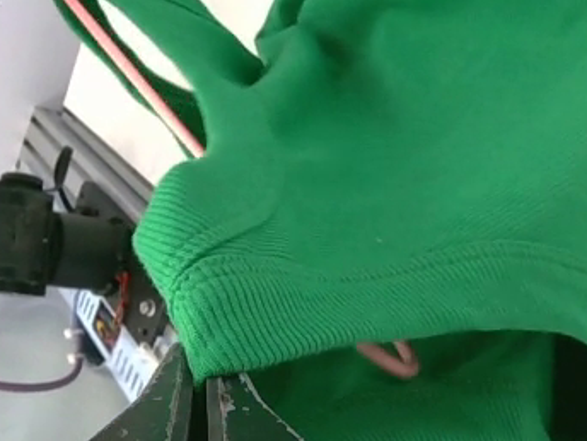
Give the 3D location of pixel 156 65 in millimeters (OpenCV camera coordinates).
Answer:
(-118, -132, 570)

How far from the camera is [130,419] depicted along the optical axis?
0.308 feet

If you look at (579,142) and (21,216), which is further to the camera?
(21,216)

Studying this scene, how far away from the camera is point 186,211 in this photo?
0.476 ft

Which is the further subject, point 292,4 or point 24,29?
point 24,29

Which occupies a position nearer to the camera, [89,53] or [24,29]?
[89,53]

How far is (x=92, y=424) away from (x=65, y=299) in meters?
0.137

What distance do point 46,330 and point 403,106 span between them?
51.0cm

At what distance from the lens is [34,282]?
0.485 meters

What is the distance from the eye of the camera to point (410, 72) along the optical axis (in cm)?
30.5

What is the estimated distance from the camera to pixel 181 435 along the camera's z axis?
9.0 cm

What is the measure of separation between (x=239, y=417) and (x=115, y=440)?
0.019 metres

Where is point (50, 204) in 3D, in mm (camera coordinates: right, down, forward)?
(-185, -13, 494)

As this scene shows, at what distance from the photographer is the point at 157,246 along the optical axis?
0.140m

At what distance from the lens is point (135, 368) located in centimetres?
52.3

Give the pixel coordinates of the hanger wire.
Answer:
(120, 55)

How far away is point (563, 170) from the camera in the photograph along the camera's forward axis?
225 mm

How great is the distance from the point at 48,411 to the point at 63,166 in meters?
0.250
